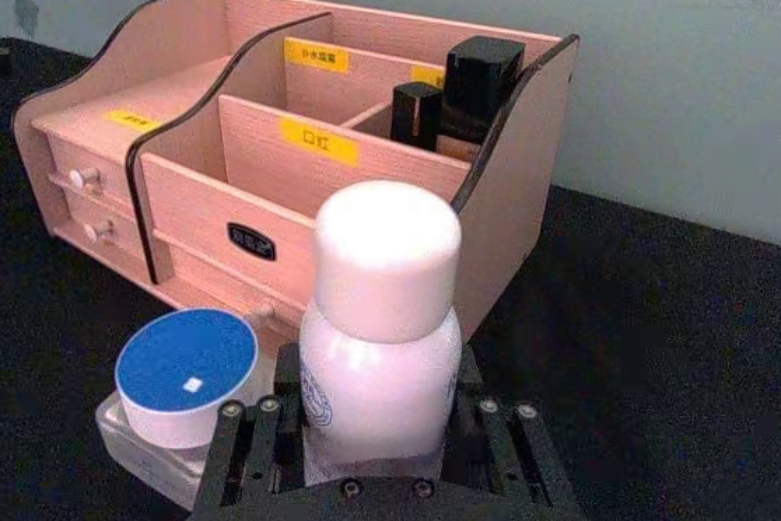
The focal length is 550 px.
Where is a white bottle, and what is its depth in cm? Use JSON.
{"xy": [378, 334], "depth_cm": 11.9}
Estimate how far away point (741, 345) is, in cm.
28.6
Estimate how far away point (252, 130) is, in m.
0.31
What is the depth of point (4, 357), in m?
0.28
